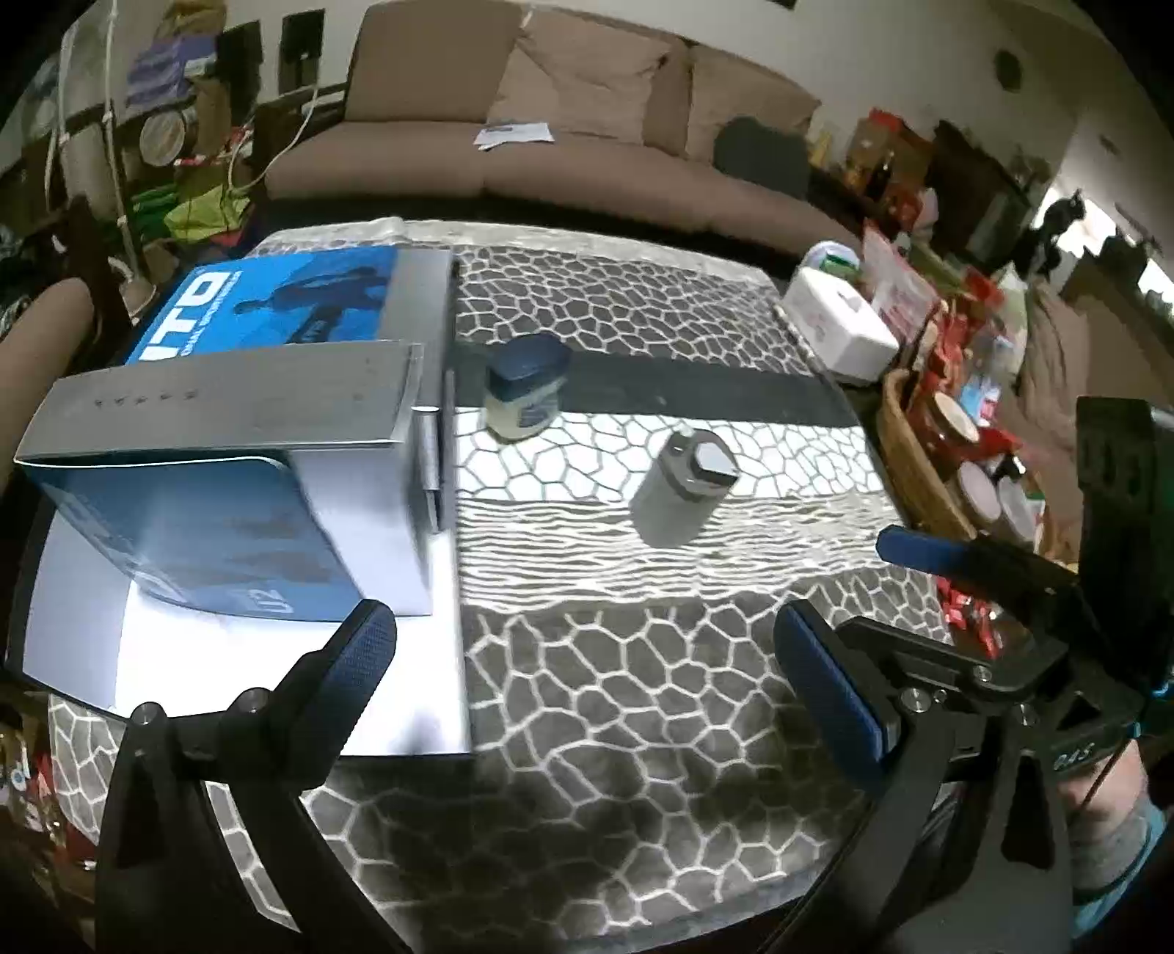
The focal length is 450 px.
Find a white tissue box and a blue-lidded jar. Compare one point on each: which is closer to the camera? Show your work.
White tissue box: pixel (837, 331), depth: about 51.0 cm
Blue-lidded jar: pixel (529, 386), depth: about 32.5 cm
Comparison: 32.5 < 51.0
Answer: blue-lidded jar
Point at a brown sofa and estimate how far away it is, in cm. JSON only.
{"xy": [588, 133], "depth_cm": 118.4}
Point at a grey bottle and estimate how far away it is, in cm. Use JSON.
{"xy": [683, 485], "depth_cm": 28.8}
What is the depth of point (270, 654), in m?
0.220
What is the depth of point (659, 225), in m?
1.073
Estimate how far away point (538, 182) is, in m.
0.951
